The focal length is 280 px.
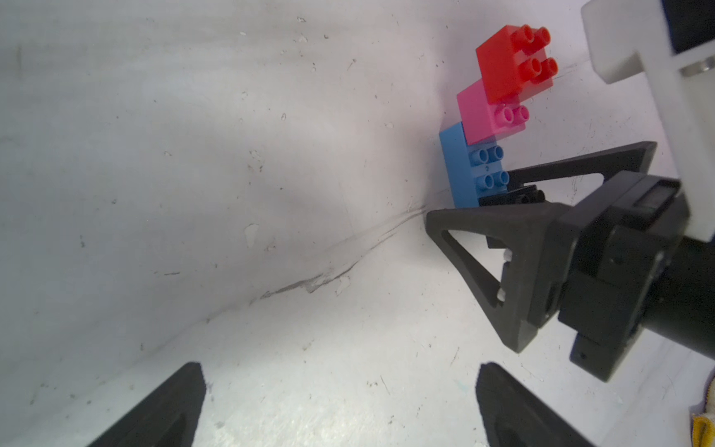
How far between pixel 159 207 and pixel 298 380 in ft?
0.332

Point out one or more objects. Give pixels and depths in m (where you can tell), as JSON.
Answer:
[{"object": "black brick", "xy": [508, 198]}, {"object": "blue brick", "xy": [459, 165], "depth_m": 0.189}, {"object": "pink brick", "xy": [476, 114], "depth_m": 0.174}, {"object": "red brick", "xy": [497, 67], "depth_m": 0.161}]

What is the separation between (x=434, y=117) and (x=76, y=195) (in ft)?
0.650

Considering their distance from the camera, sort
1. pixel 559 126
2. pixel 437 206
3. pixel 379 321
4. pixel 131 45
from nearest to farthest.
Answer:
pixel 131 45, pixel 379 321, pixel 437 206, pixel 559 126

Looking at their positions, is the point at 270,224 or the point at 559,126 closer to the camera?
the point at 270,224

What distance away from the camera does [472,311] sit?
198 mm

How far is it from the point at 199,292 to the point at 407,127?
0.495 feet

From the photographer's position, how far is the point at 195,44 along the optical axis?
0.427 feet

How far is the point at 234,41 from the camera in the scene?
0.139 metres

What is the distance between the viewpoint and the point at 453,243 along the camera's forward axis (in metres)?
0.171

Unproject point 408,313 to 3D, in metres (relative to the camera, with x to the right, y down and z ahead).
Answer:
(0.031, 0.052, 0.174)

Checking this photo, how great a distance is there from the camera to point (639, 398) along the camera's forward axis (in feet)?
0.967

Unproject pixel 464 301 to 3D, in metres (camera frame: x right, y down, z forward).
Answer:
(0.073, 0.050, 0.196)

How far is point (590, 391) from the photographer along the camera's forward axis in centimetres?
25.6

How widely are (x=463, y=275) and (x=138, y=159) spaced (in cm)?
17.3

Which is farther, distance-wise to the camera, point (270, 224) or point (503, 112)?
point (503, 112)

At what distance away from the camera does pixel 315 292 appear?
0.147 m

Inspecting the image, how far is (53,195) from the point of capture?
10.2 centimetres
